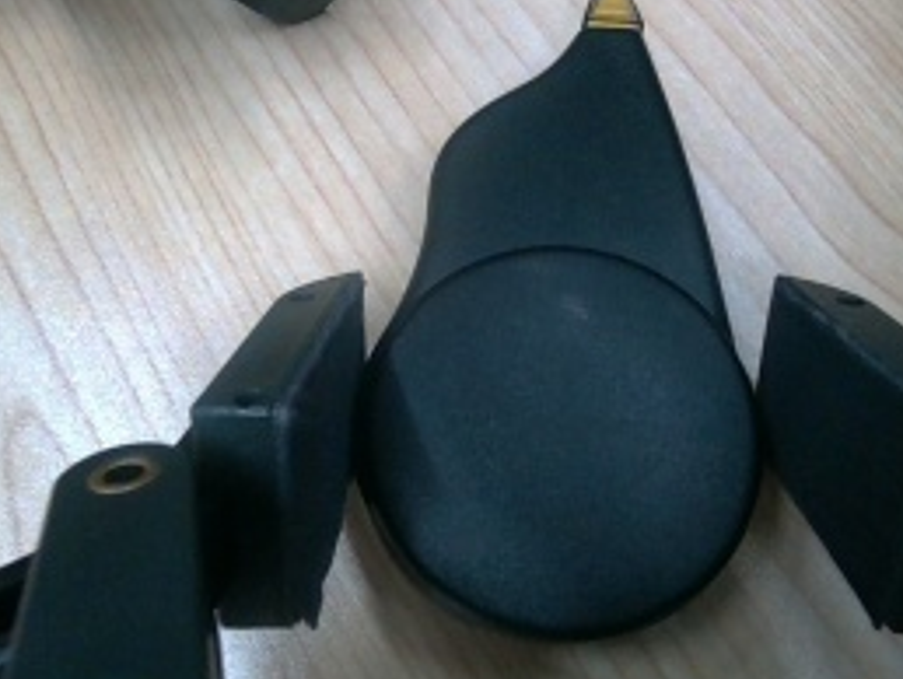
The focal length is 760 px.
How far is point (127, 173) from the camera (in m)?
0.123
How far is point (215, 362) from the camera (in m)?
0.111
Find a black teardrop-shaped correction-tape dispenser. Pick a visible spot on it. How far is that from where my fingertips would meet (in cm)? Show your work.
Where the fingertips would meet: pixel (549, 344), depth ≈ 11.2 cm
Black teardrop-shaped correction-tape dispenser: pixel (558, 449), depth ≈ 7.7 cm
Ahead = object depth − fingertip depth = 7.7 − 11.2 = -3.5 cm
Right of the fingertips ≈ -0.2 cm
Down from the fingertips ≈ 0.9 cm
Straight-line distance = √(ahead² + right² + down²) = √((-3.5)² + (-0.2)² + 0.9²) = 3.6 cm
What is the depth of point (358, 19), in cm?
13.5
